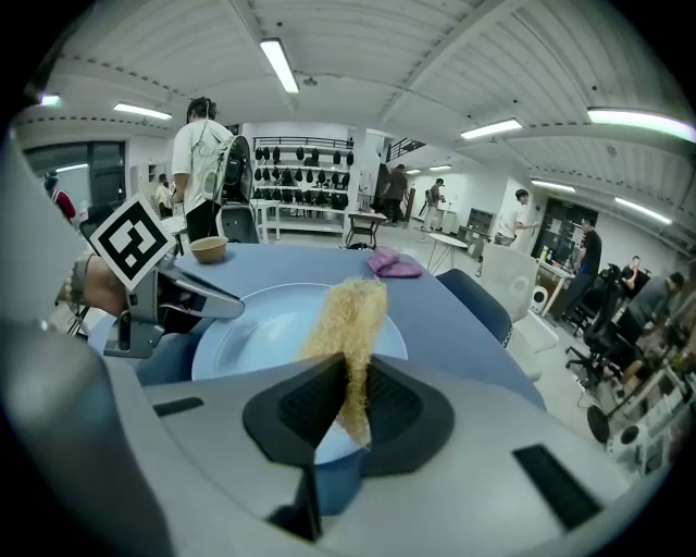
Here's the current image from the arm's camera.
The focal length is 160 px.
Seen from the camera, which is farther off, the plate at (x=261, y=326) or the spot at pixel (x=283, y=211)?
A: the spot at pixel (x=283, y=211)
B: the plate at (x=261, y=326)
A
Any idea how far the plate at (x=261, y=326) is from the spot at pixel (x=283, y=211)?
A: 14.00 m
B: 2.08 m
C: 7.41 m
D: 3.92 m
D
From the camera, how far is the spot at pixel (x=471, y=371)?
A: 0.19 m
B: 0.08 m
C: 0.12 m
A
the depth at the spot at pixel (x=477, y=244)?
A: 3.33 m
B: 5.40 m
A
